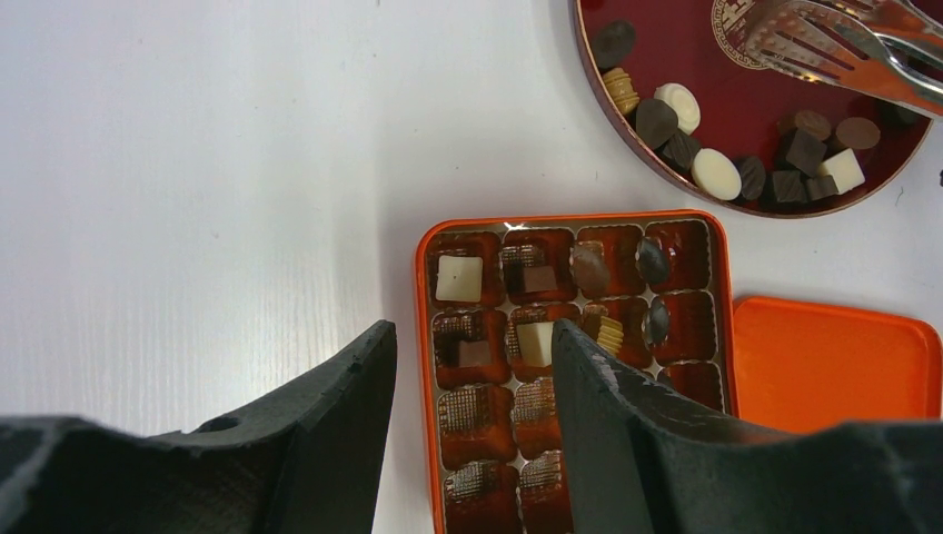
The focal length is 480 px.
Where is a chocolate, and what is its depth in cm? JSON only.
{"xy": [653, 117], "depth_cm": 31.8}
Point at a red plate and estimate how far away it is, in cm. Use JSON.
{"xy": [747, 97], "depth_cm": 35.1}
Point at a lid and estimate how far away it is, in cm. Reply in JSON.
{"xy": [836, 364], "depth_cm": 35.6}
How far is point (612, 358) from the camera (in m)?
0.109
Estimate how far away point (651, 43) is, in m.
0.337
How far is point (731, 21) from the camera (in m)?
0.350
